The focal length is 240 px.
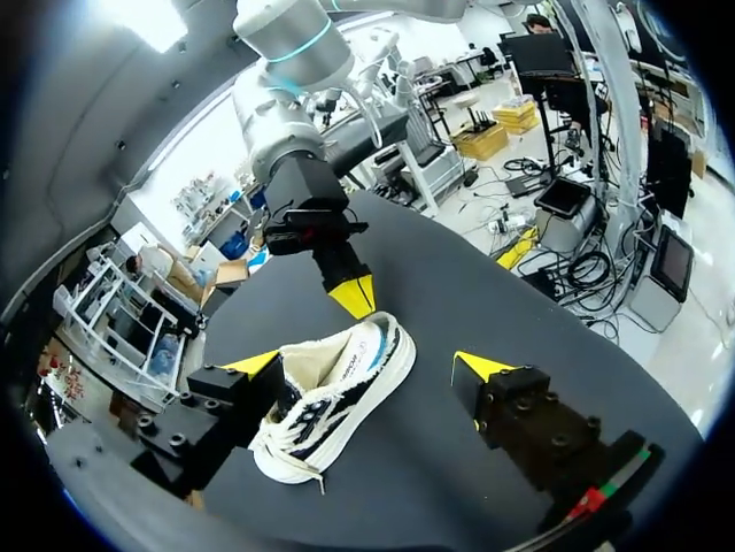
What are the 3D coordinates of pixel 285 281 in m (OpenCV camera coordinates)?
(-0.203, 0.026, 0.559)

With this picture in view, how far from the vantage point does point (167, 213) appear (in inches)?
135.28

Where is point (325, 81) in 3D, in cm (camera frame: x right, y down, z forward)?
(-5.4, -22.9, 22.5)

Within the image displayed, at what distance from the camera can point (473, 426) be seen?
0.179m

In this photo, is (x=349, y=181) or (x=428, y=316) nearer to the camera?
(x=428, y=316)

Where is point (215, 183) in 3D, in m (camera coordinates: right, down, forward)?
(-2.990, -1.682, 3.794)

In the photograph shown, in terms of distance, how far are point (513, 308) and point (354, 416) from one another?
213mm

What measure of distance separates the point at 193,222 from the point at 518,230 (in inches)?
201.39

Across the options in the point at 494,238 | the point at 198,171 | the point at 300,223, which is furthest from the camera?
the point at 198,171

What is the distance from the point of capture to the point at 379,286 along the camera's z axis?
1.232 ft

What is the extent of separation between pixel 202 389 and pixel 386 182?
226.3cm

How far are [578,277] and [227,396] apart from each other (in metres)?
1.133

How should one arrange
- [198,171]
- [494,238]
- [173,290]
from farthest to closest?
[198,171] → [173,290] → [494,238]

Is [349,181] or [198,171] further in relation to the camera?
[198,171]

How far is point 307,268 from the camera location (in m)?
0.536

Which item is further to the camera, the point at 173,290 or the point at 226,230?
the point at 226,230

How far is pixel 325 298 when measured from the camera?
1.407ft

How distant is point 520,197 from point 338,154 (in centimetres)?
121.2

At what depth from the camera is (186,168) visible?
3.317 m

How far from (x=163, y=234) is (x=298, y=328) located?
5.112 m

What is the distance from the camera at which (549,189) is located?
0.810 m

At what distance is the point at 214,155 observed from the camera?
11.520 ft

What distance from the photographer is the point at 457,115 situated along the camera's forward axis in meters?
2.744
